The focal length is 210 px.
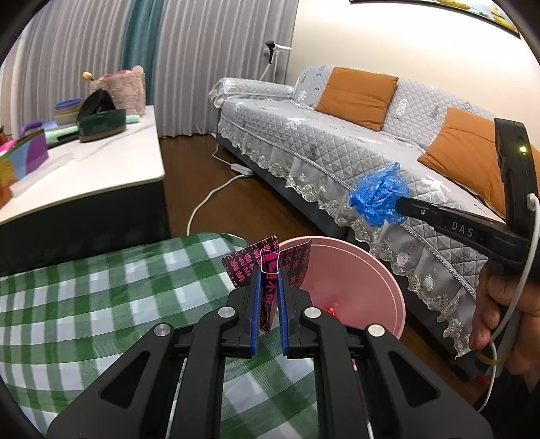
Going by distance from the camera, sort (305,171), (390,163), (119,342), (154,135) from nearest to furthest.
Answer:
1. (119,342)
2. (154,135)
3. (390,163)
4. (305,171)

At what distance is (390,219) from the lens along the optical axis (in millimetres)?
191

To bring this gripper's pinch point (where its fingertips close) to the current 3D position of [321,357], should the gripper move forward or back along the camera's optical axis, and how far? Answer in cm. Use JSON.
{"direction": "back", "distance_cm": 7.8}

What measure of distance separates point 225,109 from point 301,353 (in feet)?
5.144

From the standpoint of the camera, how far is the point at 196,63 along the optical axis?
4.820 feet

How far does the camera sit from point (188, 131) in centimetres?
186.5

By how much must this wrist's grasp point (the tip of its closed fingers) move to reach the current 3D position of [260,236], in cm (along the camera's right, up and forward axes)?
(-3.6, -2.7, 67.4)

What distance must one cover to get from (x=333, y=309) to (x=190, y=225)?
24.05 inches

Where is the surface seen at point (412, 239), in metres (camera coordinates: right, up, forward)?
(0.375, -0.050, 0.452)

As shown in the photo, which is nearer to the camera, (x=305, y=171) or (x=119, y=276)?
(x=119, y=276)

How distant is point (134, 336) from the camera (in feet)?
0.497

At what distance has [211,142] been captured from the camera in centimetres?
175.8

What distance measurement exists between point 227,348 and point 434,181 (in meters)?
0.566

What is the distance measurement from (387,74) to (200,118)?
173.5 cm

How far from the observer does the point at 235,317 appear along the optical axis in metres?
0.072

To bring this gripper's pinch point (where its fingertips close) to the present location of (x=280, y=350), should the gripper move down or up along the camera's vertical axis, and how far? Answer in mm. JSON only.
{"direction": "down", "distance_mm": 91}

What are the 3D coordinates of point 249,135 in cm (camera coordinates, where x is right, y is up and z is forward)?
(-11.4, 47.0, 108.4)

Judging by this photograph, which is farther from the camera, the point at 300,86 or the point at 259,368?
the point at 300,86

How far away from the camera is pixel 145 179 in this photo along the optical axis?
0.207 metres

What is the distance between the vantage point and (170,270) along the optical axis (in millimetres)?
233

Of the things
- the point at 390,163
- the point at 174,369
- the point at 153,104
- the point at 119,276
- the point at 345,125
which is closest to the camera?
the point at 174,369

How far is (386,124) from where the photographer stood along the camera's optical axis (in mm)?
1007

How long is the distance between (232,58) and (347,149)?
1.842 metres

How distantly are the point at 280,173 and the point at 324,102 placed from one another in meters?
0.746

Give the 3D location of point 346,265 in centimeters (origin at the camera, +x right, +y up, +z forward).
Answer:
(15.2, -9.0, 38.8)

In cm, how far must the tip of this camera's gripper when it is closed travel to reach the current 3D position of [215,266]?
14.0
